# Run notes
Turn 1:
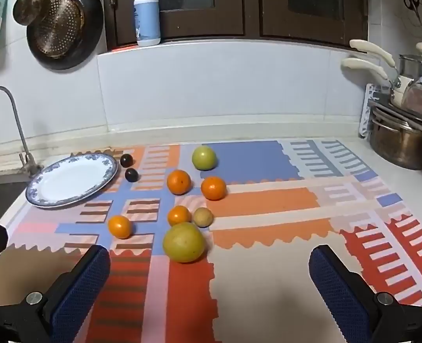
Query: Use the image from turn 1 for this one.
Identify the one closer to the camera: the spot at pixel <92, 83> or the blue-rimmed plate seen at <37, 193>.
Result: The blue-rimmed plate seen at <37, 193>.
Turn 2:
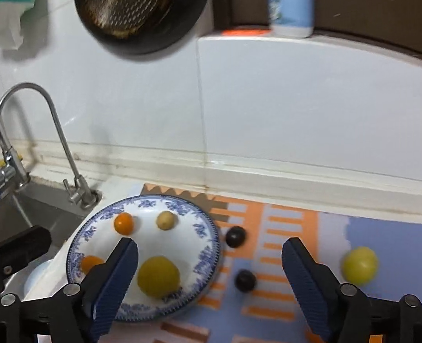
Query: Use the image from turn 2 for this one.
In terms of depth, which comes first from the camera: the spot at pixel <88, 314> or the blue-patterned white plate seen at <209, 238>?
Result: The spot at pixel <88, 314>.
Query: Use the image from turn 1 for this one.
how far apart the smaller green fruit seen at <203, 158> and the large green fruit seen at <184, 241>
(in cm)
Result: 22.3cm.
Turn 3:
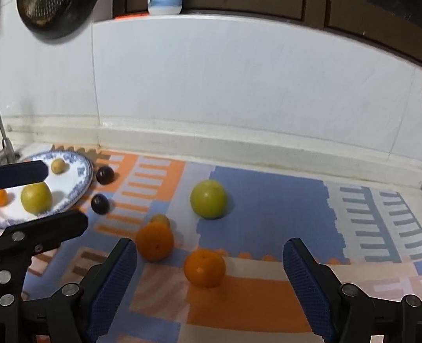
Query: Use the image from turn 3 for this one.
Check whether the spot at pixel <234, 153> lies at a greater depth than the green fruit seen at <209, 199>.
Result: Yes.
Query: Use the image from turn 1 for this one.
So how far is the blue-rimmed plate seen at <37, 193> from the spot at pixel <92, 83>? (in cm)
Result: 29.5cm.
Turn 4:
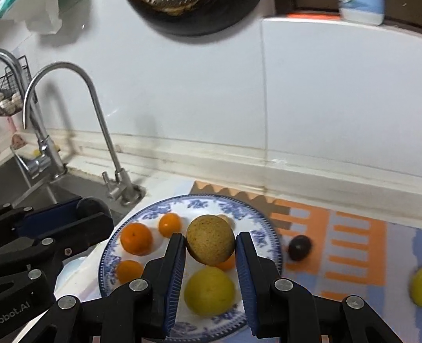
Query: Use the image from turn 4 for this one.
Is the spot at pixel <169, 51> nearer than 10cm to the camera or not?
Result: No.
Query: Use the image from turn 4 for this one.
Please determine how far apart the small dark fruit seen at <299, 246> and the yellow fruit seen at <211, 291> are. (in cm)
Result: 11.4cm.
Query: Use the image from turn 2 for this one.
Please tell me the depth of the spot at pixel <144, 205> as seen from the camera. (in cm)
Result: 37.8cm.
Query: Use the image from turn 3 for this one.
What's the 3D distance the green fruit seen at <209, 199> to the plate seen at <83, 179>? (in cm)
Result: 20.1cm.
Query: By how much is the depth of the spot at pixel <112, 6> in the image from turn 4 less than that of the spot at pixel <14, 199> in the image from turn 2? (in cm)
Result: 14.3cm.
